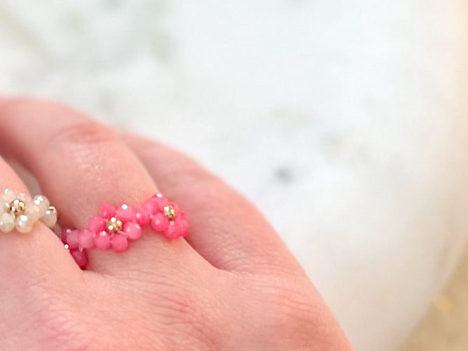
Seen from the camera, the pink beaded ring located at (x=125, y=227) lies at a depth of 26.5 centimeters.
